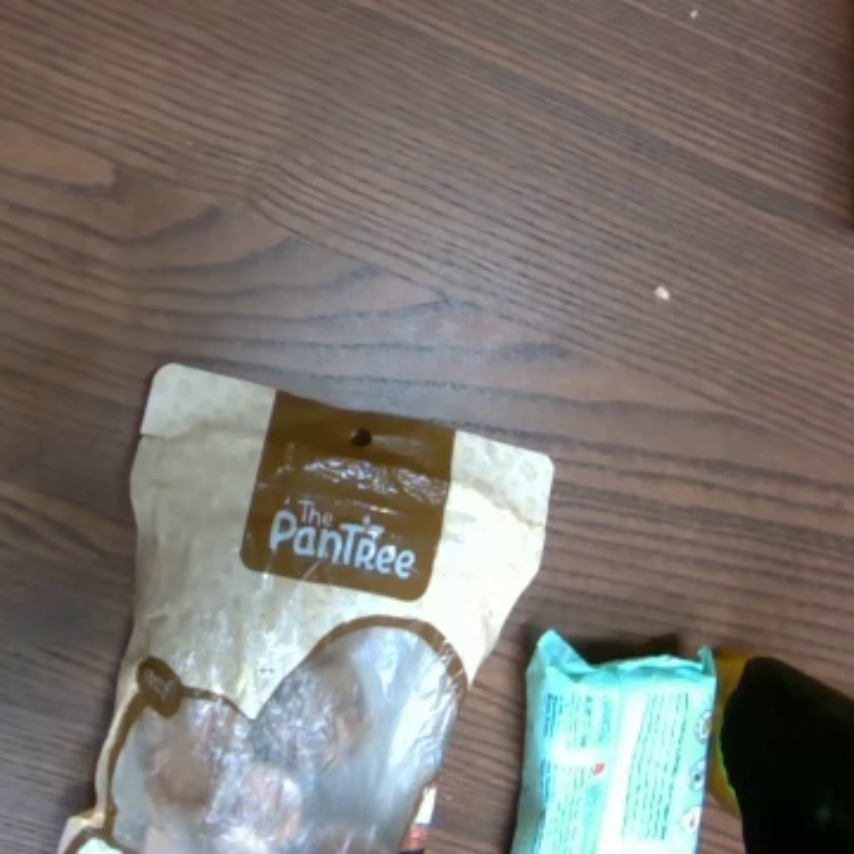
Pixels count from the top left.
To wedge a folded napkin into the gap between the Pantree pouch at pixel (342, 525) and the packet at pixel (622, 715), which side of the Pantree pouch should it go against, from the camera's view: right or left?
Right
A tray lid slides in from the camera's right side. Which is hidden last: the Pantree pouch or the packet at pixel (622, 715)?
The Pantree pouch
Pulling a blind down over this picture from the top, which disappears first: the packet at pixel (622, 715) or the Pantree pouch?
The Pantree pouch
